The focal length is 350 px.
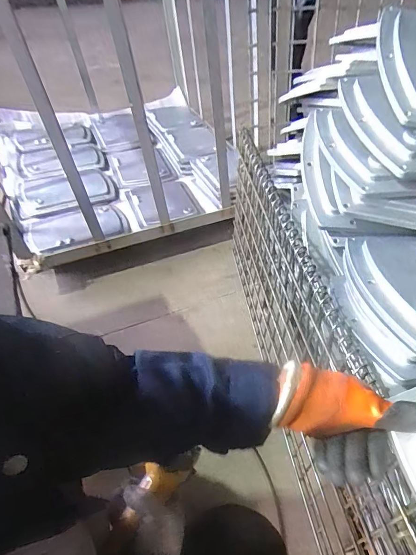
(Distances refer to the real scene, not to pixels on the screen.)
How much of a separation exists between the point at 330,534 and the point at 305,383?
0.428 metres

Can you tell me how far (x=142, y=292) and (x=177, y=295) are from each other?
0.462 feet

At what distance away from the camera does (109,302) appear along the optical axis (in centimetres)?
147.6

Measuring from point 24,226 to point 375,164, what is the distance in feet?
5.030

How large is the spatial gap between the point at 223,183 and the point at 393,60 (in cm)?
95.3

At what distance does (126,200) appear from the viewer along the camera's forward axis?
1.777 metres

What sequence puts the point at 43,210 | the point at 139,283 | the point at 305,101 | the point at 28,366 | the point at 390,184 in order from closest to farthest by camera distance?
1. the point at 28,366
2. the point at 390,184
3. the point at 305,101
4. the point at 139,283
5. the point at 43,210

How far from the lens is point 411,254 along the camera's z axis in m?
0.512

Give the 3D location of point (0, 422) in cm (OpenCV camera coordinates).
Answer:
(-15.9, 11.8, 28.9)

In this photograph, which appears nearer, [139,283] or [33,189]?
[139,283]

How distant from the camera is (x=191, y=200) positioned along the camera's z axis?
1.723 m

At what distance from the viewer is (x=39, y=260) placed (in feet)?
4.820

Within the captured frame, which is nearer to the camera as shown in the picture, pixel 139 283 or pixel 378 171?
pixel 378 171

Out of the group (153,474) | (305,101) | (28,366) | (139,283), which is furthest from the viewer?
(139,283)

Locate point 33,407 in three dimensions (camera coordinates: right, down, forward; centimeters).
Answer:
(-13.7, 10.9, 29.5)

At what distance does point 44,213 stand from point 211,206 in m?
0.695

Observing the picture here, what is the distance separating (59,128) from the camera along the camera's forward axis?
7.834 feet

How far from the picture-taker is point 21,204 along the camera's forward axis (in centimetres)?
179.9

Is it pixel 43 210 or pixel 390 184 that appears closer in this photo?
pixel 390 184

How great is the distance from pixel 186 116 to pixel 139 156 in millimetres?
412

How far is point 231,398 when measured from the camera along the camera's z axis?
1.026 ft

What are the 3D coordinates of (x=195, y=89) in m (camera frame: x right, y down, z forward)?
(-0.020, -0.940, 2.257)

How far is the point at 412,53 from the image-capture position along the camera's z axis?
0.582 metres
